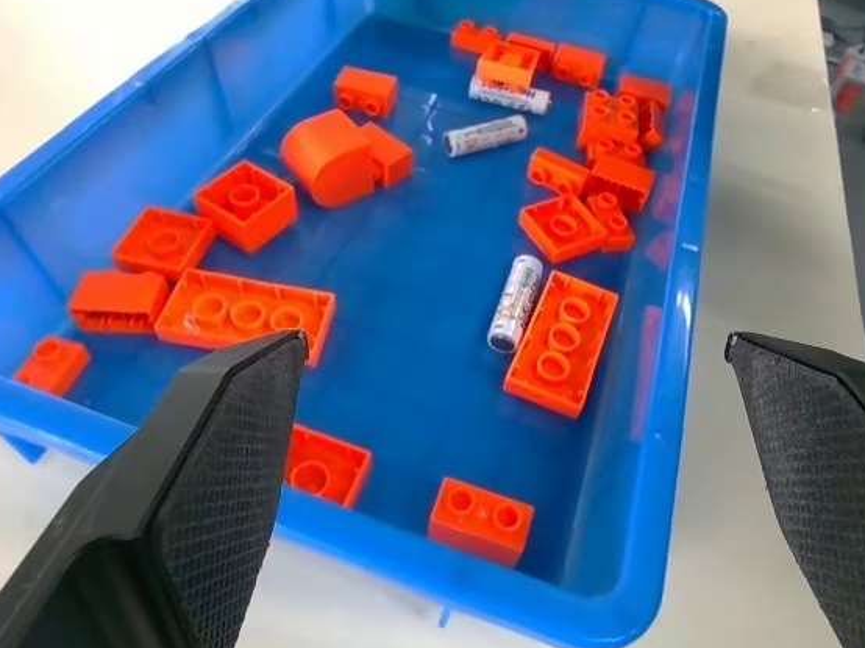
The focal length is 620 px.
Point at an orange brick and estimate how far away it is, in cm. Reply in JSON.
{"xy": [481, 522], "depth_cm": 18.4}
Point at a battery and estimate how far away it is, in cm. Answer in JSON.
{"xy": [522, 283], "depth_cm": 24.8}
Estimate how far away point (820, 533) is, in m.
0.079
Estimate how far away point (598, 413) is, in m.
0.227
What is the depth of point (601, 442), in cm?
21.3
